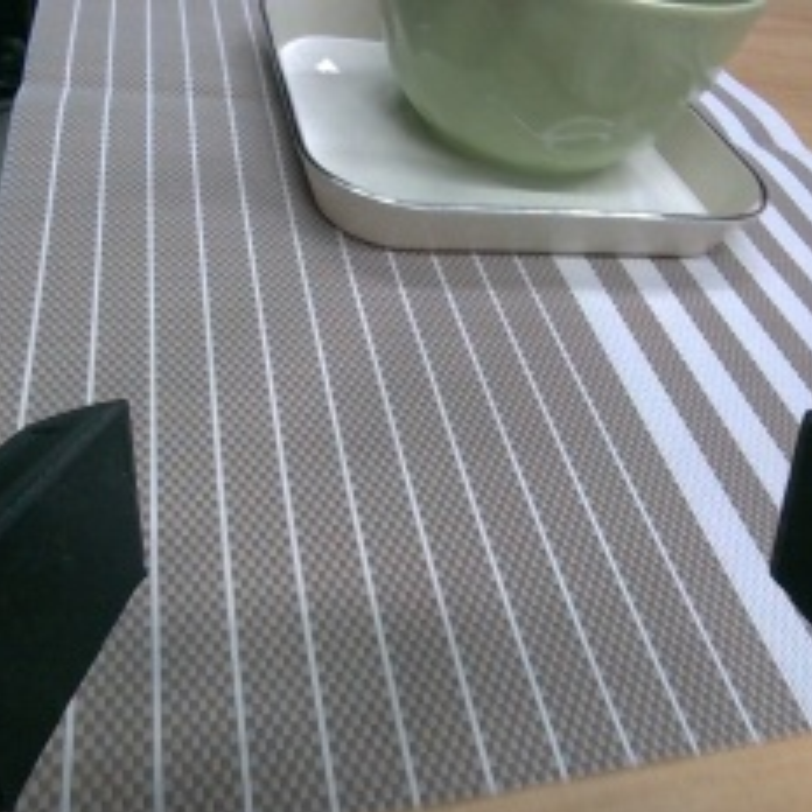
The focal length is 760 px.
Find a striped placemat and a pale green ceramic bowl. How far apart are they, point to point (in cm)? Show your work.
Striped placemat: at (456, 610), depth ~ 14.3 cm
Pale green ceramic bowl: at (544, 82), depth ~ 20.7 cm
Gap across the image ~ 13.2 cm
Depth gap = 20.7 - 14.3 = 6.4 cm
Straight-line distance = sqrt(gap across the image**2 + depth gap**2) = sqrt(13.2**2 + 6.4**2) = 14.7 cm
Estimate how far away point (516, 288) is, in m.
0.214
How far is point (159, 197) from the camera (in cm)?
21.4
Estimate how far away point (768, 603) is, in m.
0.157
